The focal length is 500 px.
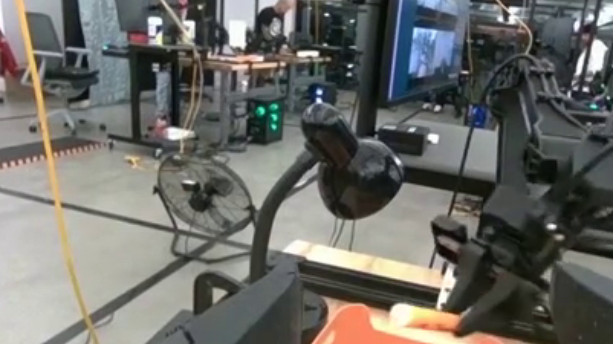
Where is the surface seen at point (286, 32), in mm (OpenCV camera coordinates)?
(-212, -1638, 6017)

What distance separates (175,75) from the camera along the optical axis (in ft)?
16.61

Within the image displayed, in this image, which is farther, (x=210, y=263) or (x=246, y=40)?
(x=246, y=40)

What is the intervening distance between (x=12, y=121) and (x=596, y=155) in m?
6.05

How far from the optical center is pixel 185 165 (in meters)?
2.85

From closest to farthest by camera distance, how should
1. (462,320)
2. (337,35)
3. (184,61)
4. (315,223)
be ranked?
1. (462,320)
2. (315,223)
3. (184,61)
4. (337,35)

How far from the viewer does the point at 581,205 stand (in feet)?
1.43

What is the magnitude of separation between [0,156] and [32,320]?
2.64 m

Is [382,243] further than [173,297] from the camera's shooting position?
Yes

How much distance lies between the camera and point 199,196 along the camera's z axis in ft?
9.26

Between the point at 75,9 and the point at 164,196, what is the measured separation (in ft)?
12.04

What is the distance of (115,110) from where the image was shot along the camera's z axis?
5.72 meters

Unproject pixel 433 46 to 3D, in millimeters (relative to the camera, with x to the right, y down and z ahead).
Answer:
(346, -341, 1327)

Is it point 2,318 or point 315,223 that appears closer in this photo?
point 2,318

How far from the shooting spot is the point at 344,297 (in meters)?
0.76

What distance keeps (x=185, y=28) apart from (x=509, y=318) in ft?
15.73

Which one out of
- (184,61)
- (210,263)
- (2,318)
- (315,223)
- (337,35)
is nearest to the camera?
(2,318)

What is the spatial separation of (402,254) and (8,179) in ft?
9.46

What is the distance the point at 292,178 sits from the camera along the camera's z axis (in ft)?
2.11

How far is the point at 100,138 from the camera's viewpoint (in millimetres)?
5205

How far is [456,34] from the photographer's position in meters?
1.52

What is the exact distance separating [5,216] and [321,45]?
152.89 inches

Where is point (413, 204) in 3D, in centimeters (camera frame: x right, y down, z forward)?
(82.9, 24.7, 374.6)
